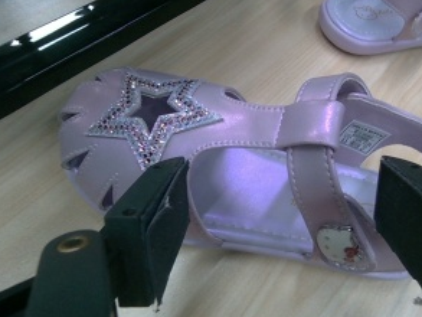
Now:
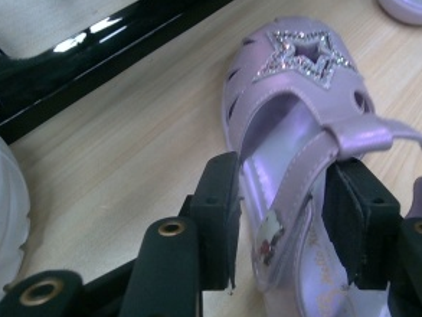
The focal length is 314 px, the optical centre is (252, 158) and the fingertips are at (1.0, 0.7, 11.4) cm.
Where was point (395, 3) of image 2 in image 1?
[336, 33]
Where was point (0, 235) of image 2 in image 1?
out of view
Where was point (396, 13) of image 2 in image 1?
[338, 42]
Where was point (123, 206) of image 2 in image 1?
[14, 264]
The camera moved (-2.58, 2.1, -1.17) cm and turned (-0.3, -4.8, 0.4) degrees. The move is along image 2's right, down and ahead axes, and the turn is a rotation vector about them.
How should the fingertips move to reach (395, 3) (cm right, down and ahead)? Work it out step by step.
Match in image 1: (336, 33)
Lens distortion: small
Without the rotation = (336, 33) rotated by (0.3, 4.8, -0.4) degrees = (364, 27)
Disparity in x = 364 - 395 = -31 px
Pixels from centre = 364 - 252 = 112 px
Depth = (focal length * move right - pixels from centre * move ahead) / disparity = (314 * (-2.58) - 112 * (-1.17)) / (-31) = (-810.12 - (-131.04)) / (-31) = -679.08 / (-31) = 21.9 cm
Right of the camera ≈ 10.1 cm
Down from the camera ≈ -10.9 cm
From the fingertips = (right, down, depth) - fingertips = (10.1, -10.9, 21.9) - (1.0, 0.7, 11.4) = (9.1, -11.6, 10.5) cm
Between the fingers? no
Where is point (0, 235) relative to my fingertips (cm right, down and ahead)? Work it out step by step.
Match in image 1: out of view, so can't triangulate
Depth ≈ 12.0 cm
Right of the camera ≈ -9.8 cm
Down from the camera ≈ 3.0 cm
From the fingertips = (right, down, depth) - fingertips = (-9.8, 3.0, 12.0) - (1.0, 0.7, 11.4) = (-10.8, 2.3, 0.6) cm
Between the fingers? no
